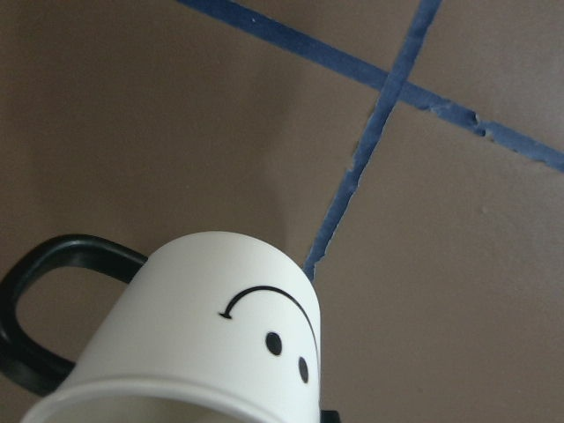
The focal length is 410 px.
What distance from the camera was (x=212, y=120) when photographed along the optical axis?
0.201m

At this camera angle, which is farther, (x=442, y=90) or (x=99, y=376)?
(x=442, y=90)

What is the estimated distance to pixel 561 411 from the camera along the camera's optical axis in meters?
0.292

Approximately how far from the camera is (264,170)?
212 mm

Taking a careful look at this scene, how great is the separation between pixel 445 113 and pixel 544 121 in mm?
57

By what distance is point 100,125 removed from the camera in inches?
7.72

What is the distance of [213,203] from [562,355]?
25.5 cm

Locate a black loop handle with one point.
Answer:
(35, 300)

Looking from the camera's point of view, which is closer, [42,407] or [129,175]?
[42,407]

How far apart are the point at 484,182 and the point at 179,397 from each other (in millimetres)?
200

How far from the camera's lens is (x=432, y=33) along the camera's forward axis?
7.80 inches

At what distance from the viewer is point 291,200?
219 millimetres

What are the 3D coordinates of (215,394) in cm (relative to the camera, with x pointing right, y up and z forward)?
(-1.5, -4.1, 9.3)

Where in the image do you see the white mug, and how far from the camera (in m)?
[212,345], 0.104 m

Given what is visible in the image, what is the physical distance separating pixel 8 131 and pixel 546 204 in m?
0.288

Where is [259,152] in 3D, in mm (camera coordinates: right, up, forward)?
(-12, 31, 208)

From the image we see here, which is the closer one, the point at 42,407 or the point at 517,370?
the point at 42,407

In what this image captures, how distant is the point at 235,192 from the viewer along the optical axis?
214mm

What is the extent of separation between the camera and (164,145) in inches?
7.97
